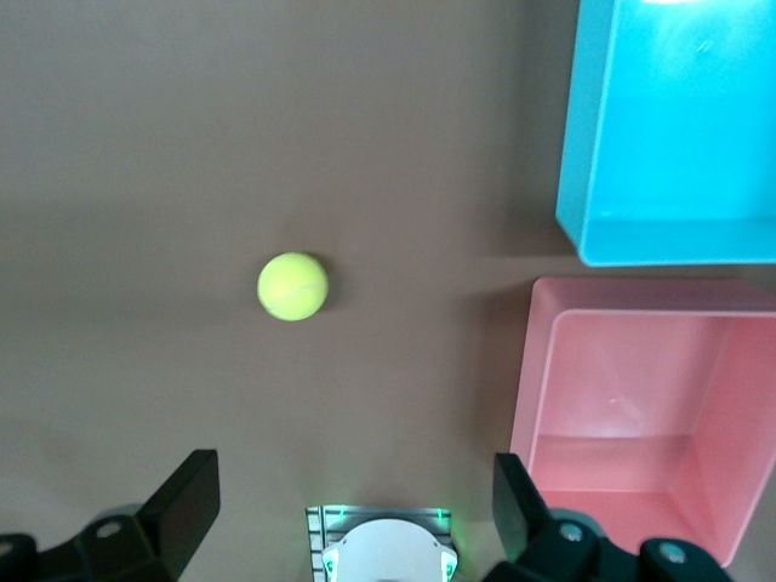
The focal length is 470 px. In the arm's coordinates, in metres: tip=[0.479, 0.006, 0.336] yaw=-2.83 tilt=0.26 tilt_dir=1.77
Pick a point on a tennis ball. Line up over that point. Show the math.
Tennis ball: pixel (292, 287)
Going straight down, the gripper lands at: (386, 229)
Error right in the picture ≈ -0.086 m
Error up in the picture ≈ -0.043 m
Picture right, in the arm's axes = (cos(yaw), sin(yaw)) = (cos(-2.83), sin(-2.83)) = (-0.952, -0.307)
Picture up, in the arm's axes = (-sin(yaw), cos(yaw)) = (0.307, -0.952)
Move = error right × picture right + error up × picture up = -0.086 × (-0.952, -0.307) + (-0.043) × (0.307, -0.952) = (0.069, 0.067) m
Goal = tip + move = (0.479, 0.006) + (0.069, 0.067) = (0.548, 0.073) m
Length of the move = √(0.069² + 0.067²) = 0.096 m
Lined up before the move (within 0.02 m)? 0.096 ≥ 0.02, so no
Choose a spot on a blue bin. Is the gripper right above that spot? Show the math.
Blue bin: pixel (669, 166)
Going straight down, the gripper lands at: (386, 229)
Error right in the picture ≈ 0.275 m
Error up in the picture ≈ 0.061 m
Picture right, in the arm's axes = (cos(yaw), sin(yaw)) = (cos(-2.83), sin(-2.83)) = (-0.952, -0.307)
Picture up, in the arm's axes = (-sin(yaw), cos(yaw)) = (0.307, -0.952)
Move = error right × picture right + error up × picture up = 0.275 × (-0.952, -0.307) + 0.061 × (0.307, -0.952) = (-0.243, -0.142) m
Goal = tip + move = (0.479, 0.006) + (-0.243, -0.142) = (0.236, -0.136) m
Length of the move = √((-0.243)² + (-0.142)²) = 0.281 m
Lined up (within 0.02 m)? 0.281 ≥ 0.02, so no
